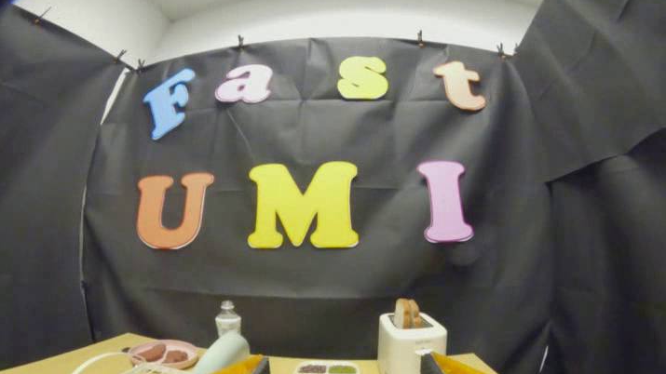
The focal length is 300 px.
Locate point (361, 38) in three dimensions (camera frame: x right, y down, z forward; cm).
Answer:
(10.9, -75.3, 114.5)

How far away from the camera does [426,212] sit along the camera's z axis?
900 millimetres

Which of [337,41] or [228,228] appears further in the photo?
[337,41]

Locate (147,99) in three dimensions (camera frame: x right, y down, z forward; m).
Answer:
(-0.789, -0.480, 1.059)

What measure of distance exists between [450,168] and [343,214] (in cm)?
39.5

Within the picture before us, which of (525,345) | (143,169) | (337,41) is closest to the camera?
(525,345)

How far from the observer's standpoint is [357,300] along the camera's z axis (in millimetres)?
825

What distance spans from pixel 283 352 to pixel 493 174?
969 mm

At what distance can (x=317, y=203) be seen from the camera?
0.924 m

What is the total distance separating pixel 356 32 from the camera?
118.4 centimetres

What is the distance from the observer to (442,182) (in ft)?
3.043

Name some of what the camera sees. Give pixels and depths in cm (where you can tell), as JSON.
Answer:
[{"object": "pink dish", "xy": [172, 356], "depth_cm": 57.6}, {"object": "pale green cup", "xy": [220, 353]}, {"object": "white toaster", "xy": [410, 351], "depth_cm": 48.0}, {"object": "small clear bottle", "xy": [227, 318]}, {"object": "small divided tray", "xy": [327, 373], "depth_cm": 56.1}]

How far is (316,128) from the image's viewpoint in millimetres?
999

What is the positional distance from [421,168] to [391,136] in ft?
0.535

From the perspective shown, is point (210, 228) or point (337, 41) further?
point (337, 41)

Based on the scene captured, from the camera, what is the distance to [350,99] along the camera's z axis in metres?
1.040

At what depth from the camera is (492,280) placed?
83.0cm

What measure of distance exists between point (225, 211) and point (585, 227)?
1.146m
